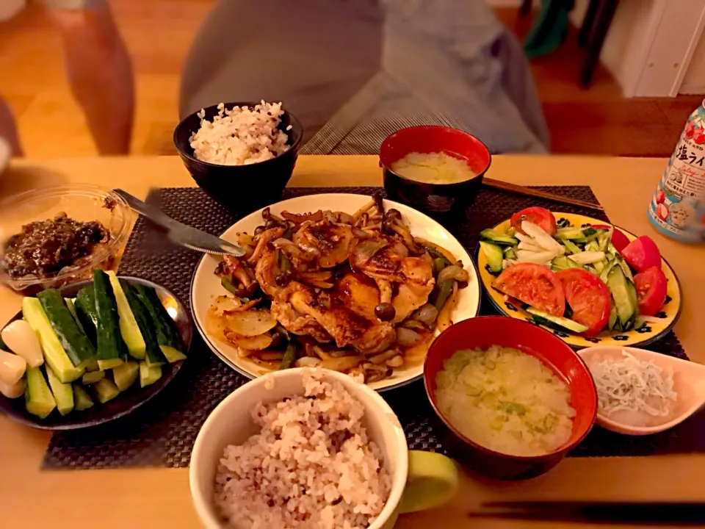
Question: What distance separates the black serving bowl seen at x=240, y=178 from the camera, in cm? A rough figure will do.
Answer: 68 centimeters

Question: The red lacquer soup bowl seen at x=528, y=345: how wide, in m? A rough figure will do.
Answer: 0.12 meters

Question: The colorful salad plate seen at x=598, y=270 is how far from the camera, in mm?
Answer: 650 millimeters

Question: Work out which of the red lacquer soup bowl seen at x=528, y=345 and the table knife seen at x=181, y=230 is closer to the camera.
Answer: The red lacquer soup bowl

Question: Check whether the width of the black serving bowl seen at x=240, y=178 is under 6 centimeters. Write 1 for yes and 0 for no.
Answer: 0

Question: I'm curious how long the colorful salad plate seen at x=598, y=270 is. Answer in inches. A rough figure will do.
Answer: 7 inches

